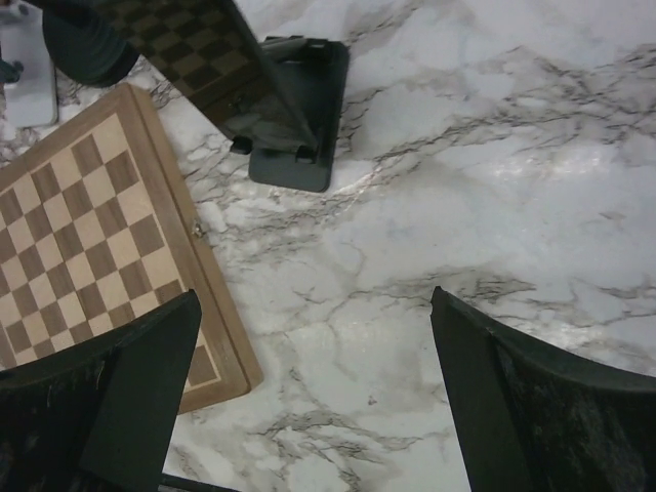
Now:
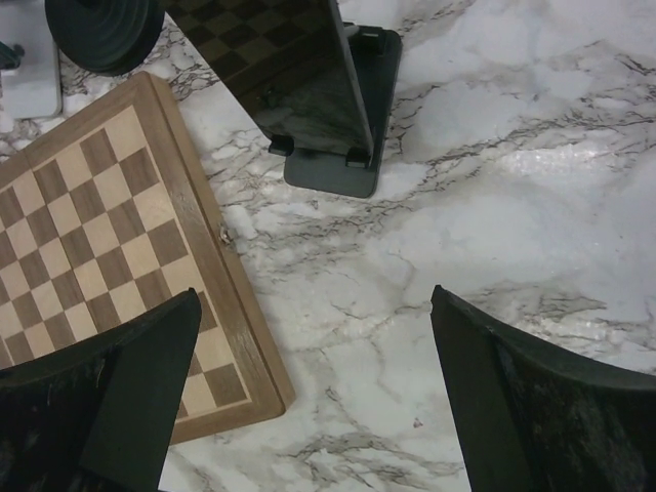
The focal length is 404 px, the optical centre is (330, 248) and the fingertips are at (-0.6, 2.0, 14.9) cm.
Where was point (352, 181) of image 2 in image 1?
[308, 178]
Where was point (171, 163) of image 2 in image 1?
[150, 165]
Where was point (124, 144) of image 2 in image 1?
[109, 147]
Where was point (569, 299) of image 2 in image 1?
[503, 282]
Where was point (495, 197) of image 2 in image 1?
[434, 189]
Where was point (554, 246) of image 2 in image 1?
[487, 233]
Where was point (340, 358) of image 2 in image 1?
[302, 340]
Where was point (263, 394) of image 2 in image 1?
[231, 373]
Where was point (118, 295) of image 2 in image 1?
[104, 285]
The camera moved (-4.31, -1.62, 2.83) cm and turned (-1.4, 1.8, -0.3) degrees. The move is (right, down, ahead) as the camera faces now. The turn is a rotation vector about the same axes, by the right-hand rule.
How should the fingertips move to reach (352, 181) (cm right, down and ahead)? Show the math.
Same point in image 1: (308, 178)
Lens distortion: small
With the camera's turn undone = (308, 178) rotated by (1.4, -1.8, 0.3) degrees = (296, 167)
Disparity in x = 296 − 352 = -56 px
Pixels from centre = 296 − 330 = -34 px
Depth = (focal length × move right − pixels from centre × move ahead) ÷ disparity = (404 × (-4.31) − (-34) × 2.83) ÷ (-56) = (-1741.24 − (-96.22)) ÷ (-56) = -1645.02 ÷ (-56) = 29.4 cm
Right of the camera = (x − centre x) × depth ÷ focal length = (352 − 330) × 29.4 ÷ 404 = 1.6 cm
Down from the camera = (y − centre y) × depth ÷ focal length = (181 − 248) × 29.4 ÷ 404 = -4.9 cm
From the fingertips = (right, down, depth) − fingertips = (1.6, -4.9, 29.4) − (-0.6, 2.0, 14.9) = (2.2, -6.9, 14.5) cm
Between the fingers? no
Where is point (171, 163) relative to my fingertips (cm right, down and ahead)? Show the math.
Same point in image 1: (150, 165)
Lens distortion: small
With the camera's turn undone = (150, 165) rotated by (1.4, -1.8, 0.3) degrees = (134, 152)
Disparity in x = 134 − 171 = -37 px
Pixels from centre = 134 − 330 = -196 px
Depth = (focal length × move right − pixels from centre × move ahead) ÷ disparity = (404 × (-4.31) − (-196) × 2.83) ÷ (-37) = (-1741.24 − (-554.68)) ÷ (-37) = -1186.56 ÷ (-37) = 32.1 cm
Right of the camera = (x − centre x) × depth ÷ focal length = (171 − 330) × 32.1 ÷ 404 = -12.6 cm
Down from the camera = (y − centre y) × depth ÷ focal length = (163 − 248) × 32.1 ÷ 404 = -6.8 cm
From the fingertips = (right, down, depth) − fingertips = (-12.6, -6.8, 32.1) − (-0.6, 2.0, 14.9) = (-12.0, -8.8, 17.2) cm
Between the fingers? no
